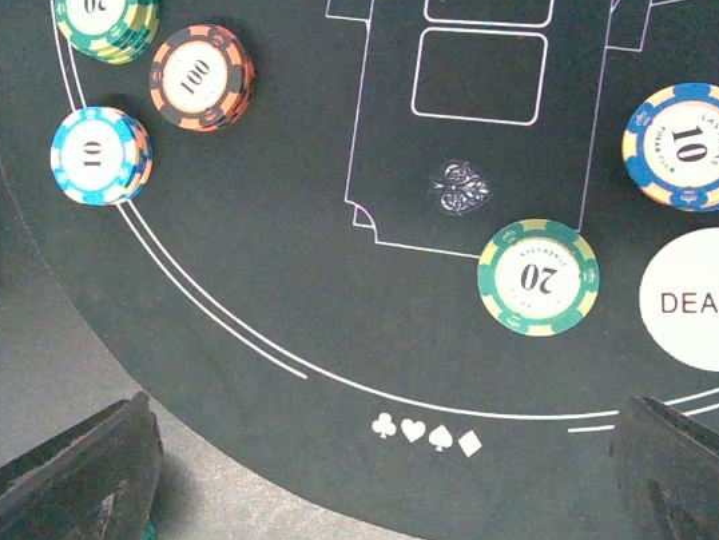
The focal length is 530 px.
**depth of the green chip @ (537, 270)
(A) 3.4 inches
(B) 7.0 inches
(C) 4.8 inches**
B

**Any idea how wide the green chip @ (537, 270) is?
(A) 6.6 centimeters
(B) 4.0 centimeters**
B

